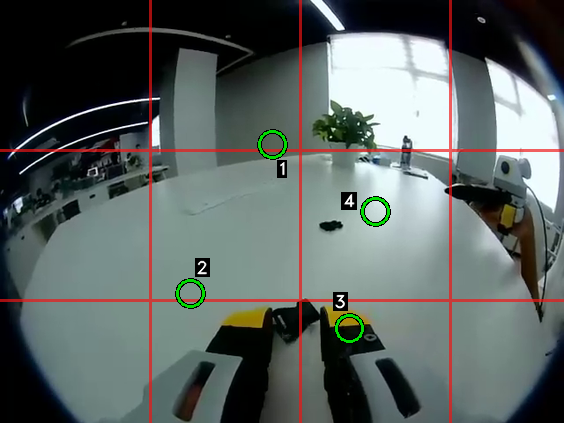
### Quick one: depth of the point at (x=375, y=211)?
0.324 m.

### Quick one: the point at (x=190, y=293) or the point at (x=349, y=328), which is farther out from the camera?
The point at (x=190, y=293).

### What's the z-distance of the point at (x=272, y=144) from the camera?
2.771 m.

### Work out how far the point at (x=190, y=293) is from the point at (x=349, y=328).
0.138 m.

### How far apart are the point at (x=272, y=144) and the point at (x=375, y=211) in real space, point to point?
2.767 m.

